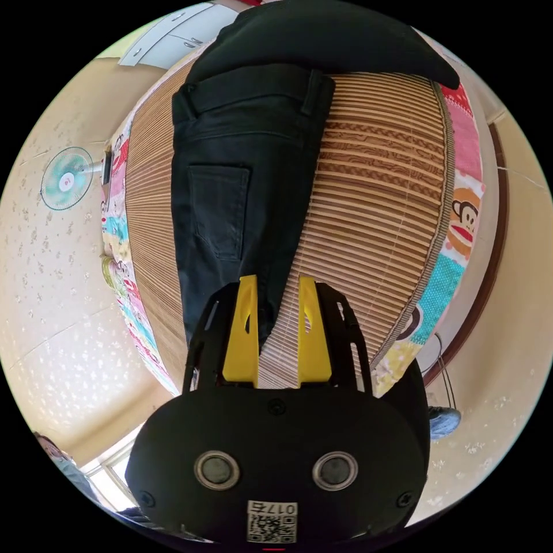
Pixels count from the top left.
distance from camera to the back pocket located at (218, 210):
15 centimetres
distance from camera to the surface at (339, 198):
13 centimetres
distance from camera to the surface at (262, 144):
10 centimetres
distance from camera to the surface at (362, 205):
12 centimetres
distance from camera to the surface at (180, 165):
14 centimetres
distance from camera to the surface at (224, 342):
7 centimetres
